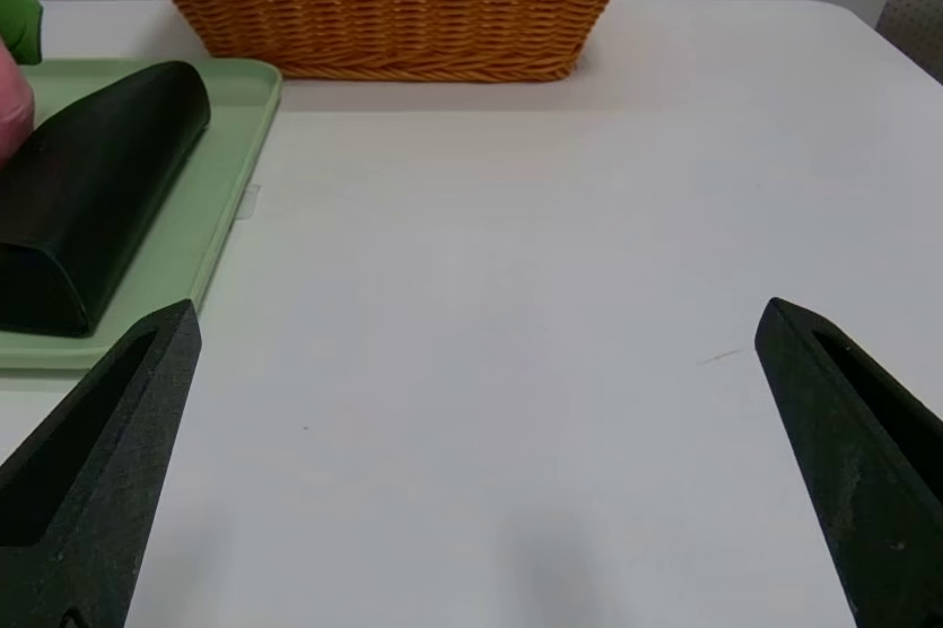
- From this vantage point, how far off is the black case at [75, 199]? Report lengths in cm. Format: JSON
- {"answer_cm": 27.8}
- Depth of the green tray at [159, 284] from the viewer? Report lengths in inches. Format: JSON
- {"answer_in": 11.7}
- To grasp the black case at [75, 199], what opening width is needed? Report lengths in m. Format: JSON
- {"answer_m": 0.067}
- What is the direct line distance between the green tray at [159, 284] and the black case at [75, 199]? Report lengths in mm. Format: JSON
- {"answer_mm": 44}
